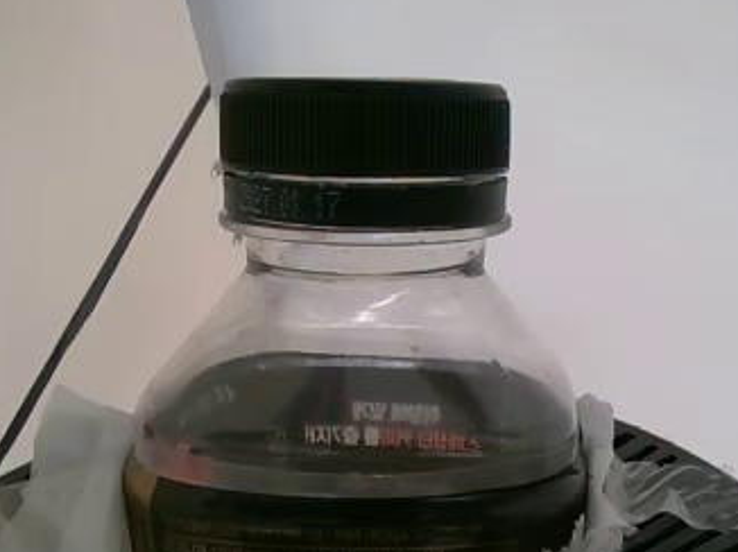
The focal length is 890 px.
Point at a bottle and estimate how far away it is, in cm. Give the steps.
Pixel: (352, 476)
Opposite edges: (130, 521), (573, 521)
Size in the image = 573 - 130 = 443 px
Real size ~ 5.0 cm
Distance = focal length * real size / size in the image = 890 * 5.0 / 443 = 10.0 cm
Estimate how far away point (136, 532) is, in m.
0.099
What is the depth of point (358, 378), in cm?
9.7
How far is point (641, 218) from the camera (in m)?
0.577
